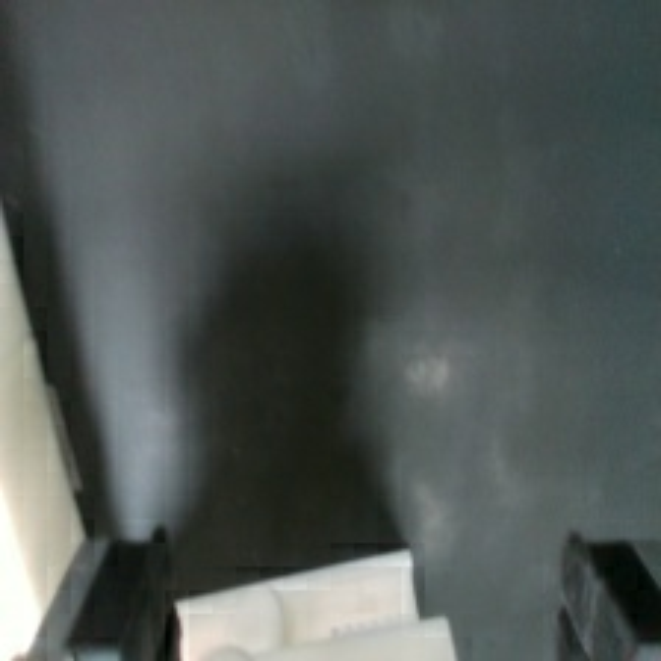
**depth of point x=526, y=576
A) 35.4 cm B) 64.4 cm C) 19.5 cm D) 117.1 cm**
C

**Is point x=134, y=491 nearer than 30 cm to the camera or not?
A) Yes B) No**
A

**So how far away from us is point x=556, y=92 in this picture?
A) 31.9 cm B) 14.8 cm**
B

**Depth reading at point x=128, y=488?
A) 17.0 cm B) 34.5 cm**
A

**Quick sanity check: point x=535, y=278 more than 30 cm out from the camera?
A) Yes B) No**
B

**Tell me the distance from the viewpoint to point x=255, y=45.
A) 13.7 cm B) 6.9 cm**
A

